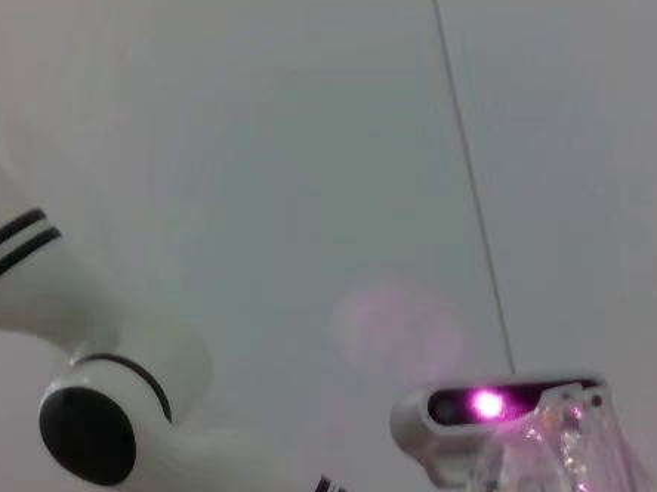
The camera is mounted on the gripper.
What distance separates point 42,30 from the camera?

816 millimeters

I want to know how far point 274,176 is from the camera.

806 millimeters

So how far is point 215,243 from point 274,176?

80 millimeters

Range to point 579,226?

796 millimeters

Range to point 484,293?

799 millimeters

